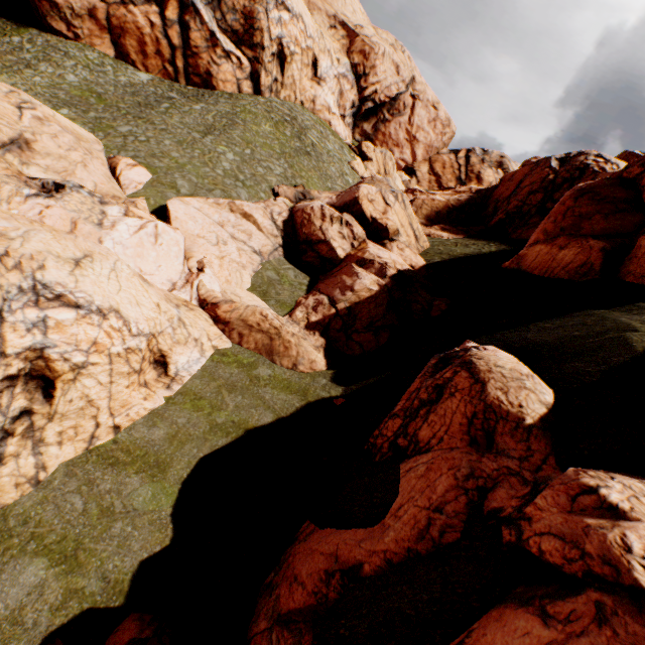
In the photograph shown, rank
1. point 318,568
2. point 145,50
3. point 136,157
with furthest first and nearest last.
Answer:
point 145,50 → point 136,157 → point 318,568

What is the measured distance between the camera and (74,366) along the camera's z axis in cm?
1038

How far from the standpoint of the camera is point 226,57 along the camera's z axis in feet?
124

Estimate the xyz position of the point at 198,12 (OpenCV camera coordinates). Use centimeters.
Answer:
(-1342, -3342, 3478)

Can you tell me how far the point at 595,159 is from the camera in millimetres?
34094

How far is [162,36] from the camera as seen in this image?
116 feet

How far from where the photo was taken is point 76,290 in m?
10.4

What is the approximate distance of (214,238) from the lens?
21.8m

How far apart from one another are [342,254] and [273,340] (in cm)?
1053

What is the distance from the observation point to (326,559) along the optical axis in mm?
8305

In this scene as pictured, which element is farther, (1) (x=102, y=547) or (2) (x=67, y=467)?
(2) (x=67, y=467)

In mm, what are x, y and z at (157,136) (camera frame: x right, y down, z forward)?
(-14466, -16324, 28312)

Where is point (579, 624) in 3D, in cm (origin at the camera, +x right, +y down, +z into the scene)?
(315, 370, 395)

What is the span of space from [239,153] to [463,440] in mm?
32588

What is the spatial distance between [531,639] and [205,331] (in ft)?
50.9

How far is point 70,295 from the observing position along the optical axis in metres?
10.3

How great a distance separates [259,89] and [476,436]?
48.7 m

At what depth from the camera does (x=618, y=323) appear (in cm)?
1126

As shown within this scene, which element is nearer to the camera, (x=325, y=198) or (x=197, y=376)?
(x=197, y=376)

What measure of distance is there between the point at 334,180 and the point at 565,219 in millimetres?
26579

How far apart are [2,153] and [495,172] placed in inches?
2875

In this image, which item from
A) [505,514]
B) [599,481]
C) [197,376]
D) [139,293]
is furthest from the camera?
[197,376]

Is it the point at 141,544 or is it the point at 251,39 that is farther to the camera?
the point at 251,39
